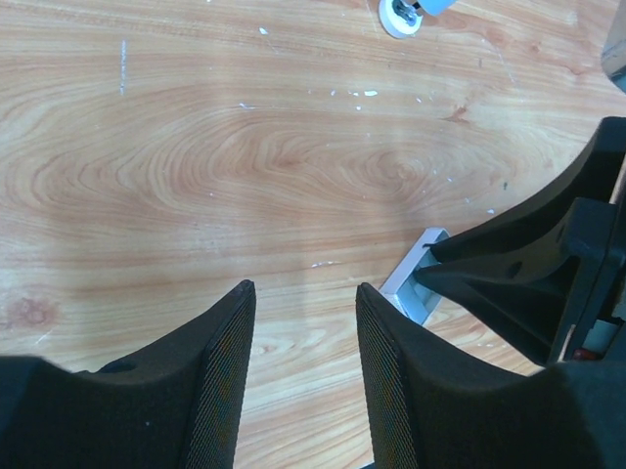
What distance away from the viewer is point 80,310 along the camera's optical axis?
0.164 metres

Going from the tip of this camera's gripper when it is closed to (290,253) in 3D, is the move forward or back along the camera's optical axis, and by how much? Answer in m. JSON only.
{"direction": "forward", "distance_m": 0.064}

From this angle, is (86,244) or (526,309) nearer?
(86,244)

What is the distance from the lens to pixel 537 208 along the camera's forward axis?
7.33 inches

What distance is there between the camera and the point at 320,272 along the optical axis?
0.731ft

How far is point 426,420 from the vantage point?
6.1cm

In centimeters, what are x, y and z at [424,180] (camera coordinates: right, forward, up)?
(7.0, 26.5, 3.4)

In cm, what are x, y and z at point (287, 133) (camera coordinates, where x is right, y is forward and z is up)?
(-1.3, 21.4, 5.1)

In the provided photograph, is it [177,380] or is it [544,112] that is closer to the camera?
[177,380]

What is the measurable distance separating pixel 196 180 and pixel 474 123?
0.654ft

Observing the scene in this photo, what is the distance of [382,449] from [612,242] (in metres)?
0.093

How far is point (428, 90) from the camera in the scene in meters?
0.268

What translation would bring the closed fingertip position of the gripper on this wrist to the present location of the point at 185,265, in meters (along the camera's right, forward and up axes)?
(-0.053, 0.036, 0.006)

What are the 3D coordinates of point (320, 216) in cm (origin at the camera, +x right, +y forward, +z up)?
(0.4, 22.3, 0.9)

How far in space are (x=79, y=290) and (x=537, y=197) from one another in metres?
0.199

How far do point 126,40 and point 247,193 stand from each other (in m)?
0.082

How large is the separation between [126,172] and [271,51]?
94 mm

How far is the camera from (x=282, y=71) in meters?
0.213

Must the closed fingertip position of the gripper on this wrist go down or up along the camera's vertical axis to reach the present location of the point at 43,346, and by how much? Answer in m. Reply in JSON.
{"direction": "down", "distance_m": 0.023}

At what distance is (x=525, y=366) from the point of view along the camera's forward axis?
12.52 inches

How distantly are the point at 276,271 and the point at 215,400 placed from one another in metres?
0.125

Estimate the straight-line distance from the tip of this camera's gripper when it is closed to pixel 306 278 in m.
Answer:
0.069

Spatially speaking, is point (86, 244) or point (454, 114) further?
point (454, 114)

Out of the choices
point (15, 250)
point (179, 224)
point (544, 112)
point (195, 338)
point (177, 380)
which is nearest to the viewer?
point (177, 380)

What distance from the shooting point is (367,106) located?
0.792 ft

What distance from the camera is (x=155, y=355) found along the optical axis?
0.271ft

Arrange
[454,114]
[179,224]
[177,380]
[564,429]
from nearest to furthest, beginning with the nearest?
[564,429] < [177,380] < [179,224] < [454,114]
